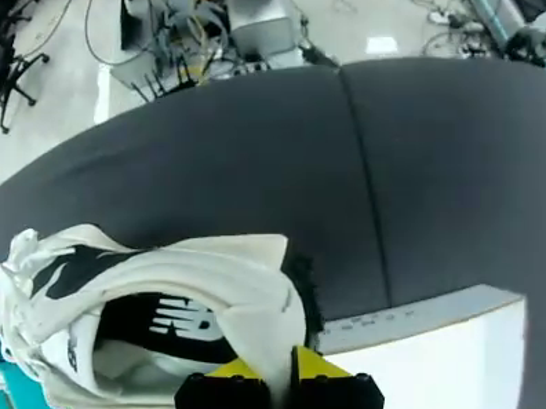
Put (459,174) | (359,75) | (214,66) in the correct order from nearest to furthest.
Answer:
(459,174), (359,75), (214,66)

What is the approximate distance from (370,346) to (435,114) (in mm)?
333

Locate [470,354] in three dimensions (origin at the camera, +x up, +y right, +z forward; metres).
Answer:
(-0.213, 0.293, 0.313)

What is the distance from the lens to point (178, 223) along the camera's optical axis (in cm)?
40.1

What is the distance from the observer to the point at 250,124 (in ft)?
1.329

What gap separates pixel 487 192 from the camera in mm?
345

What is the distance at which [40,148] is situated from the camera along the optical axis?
1408 mm

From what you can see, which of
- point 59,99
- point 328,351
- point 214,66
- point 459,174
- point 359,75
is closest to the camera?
point 328,351

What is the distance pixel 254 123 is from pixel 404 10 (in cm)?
142.5

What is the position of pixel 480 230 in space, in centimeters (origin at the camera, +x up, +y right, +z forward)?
(-2.9, 29.7, 34.0)

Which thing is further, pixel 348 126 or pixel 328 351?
pixel 348 126

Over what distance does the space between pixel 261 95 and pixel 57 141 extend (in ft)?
5.361

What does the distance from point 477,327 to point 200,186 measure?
0.454 metres

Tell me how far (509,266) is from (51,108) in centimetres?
225.5

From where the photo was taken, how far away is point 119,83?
4.380 feet

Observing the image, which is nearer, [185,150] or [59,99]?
[185,150]

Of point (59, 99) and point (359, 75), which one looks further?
point (59, 99)

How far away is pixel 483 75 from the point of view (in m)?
0.367

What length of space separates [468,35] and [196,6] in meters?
1.352

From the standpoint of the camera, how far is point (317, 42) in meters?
1.219

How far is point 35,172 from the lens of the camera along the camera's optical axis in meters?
0.465

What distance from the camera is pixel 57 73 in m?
1.484

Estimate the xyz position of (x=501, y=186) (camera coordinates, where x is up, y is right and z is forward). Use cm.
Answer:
(3.8, 34.3, 34.2)
